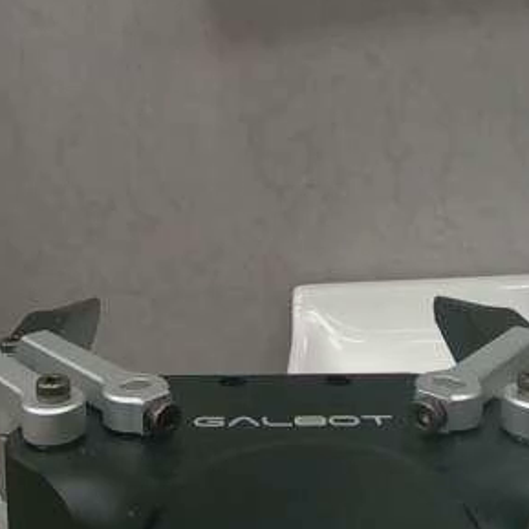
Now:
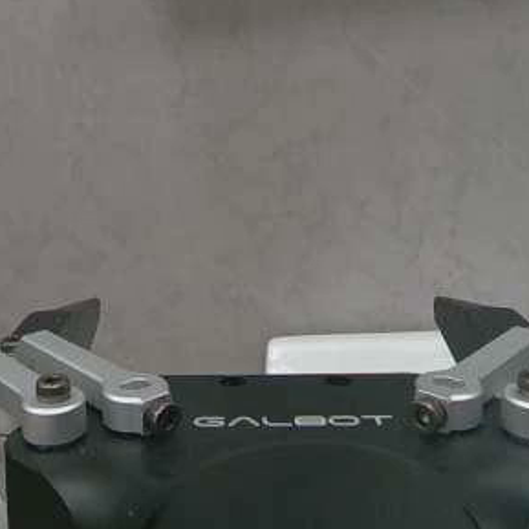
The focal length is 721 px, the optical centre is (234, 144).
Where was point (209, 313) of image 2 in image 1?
[245, 268]
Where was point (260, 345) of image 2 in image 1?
[287, 292]
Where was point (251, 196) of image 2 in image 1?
[280, 171]
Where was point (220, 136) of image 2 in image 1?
[255, 122]
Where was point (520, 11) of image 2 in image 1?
[495, 23]
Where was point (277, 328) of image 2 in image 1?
[300, 278]
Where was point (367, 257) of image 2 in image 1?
[373, 220]
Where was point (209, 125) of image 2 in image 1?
[246, 113]
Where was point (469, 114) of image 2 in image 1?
[455, 104]
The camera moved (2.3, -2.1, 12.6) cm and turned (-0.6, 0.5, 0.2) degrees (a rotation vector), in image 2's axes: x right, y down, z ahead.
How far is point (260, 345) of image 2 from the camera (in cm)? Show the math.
In image 1: (287, 292)
Lens distortion: small
Corrected for the turn = (287, 292) rotated by (0.6, -0.5, -0.2) degrees = (281, 284)
Parallax in y = 284 - 345 = -61 px
Pixels from centre = 284 - 144 = 140 px
Depth = (focal length * move down - pixels from centre * move ahead) / parallax = (721 * (-2.1) - 140 * 12.6) / (-61) = (-1514.1 - 1764) / (-61) = -3278.1 / (-61) = 53.7 cm
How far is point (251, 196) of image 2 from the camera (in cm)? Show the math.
In image 1: (280, 171)
Lens distortion: small
Corrected for the turn = (280, 171) rotated by (0.6, -0.5, -0.2) degrees = (274, 163)
Parallax in y = 163 - 196 = -33 px
Pixels from centre = 163 - 144 = 19 px
Depth = (focal length * move down - pixels from centre * move ahead) / parallax = (721 * (-2.1) - 19 * 12.6) / (-33) = (-1514.1 - 239.4) / (-33) = -1753.5 / (-33) = 53.1 cm
